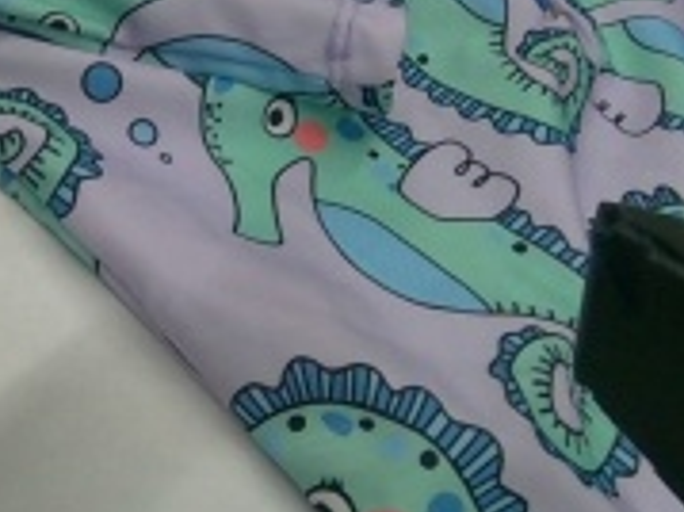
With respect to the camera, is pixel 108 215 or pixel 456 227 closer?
pixel 108 215

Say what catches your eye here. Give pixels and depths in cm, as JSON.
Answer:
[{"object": "shirt", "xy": [414, 101], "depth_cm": 19.9}]

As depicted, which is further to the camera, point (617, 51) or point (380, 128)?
point (617, 51)

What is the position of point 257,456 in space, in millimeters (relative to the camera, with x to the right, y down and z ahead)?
(-15, 33, 142)

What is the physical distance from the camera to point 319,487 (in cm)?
13.8

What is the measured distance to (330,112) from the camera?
7.33 inches

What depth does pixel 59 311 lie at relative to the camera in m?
0.141

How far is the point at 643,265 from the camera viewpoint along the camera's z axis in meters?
0.096

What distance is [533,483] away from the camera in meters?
0.147

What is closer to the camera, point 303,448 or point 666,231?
point 666,231

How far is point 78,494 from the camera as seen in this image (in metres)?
0.126

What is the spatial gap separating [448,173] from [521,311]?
35 millimetres

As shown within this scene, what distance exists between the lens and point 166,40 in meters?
0.169

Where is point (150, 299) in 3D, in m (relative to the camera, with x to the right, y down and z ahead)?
(-0.034, 0.008, 0.145)

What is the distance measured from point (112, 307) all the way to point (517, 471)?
0.239ft

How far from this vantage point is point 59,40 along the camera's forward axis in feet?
0.535

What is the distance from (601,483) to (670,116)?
4.41 inches

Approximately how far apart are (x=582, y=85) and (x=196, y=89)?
97 mm
